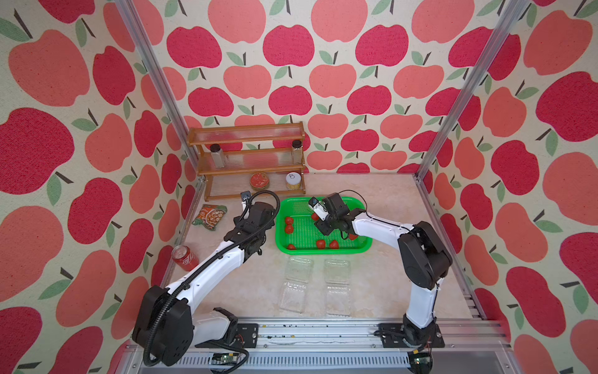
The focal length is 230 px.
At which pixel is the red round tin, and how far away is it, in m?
(258, 181), 1.140 m
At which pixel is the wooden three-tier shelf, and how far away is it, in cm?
(250, 160), 118.4 cm
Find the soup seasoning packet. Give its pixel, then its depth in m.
(210, 216), 1.042 m
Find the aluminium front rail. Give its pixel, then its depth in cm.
(320, 346), 74.3 cm
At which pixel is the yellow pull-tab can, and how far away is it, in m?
(293, 179), 1.125 m
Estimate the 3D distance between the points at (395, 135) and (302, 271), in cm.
76.8
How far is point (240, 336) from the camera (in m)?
0.75
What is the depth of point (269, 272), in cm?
90.4
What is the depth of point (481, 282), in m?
0.85
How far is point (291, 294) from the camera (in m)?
0.84
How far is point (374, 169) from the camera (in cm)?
125.2
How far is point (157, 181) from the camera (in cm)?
89.5
